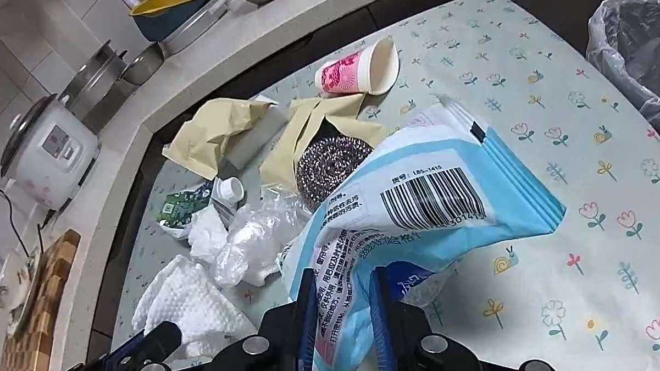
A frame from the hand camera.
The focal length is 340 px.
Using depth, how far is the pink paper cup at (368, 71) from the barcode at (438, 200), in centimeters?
28.0 cm

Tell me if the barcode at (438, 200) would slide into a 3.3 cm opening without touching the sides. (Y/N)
Y

